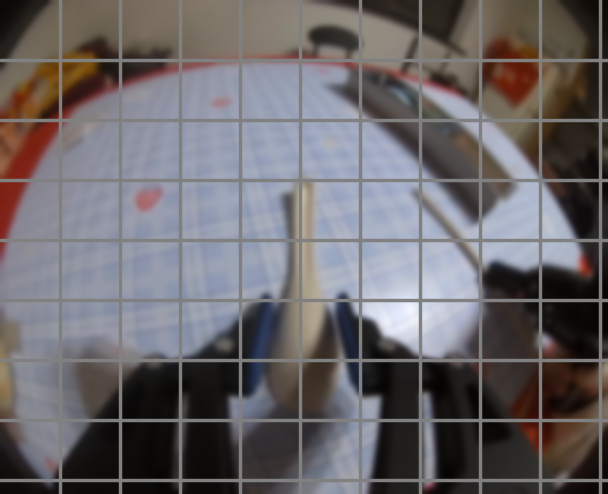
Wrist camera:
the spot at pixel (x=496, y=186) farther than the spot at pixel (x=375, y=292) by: 88 millimeters
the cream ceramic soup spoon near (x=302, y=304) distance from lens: 123 millimeters
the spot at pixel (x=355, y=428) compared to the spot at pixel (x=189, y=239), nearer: the spot at pixel (x=355, y=428)
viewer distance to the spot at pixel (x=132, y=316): 110 millimeters
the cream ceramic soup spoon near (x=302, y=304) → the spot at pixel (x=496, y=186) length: 307 millimeters
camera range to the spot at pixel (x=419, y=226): 181 millimeters
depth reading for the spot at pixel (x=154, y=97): 239 millimeters
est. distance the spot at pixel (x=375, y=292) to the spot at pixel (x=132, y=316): 155 millimeters
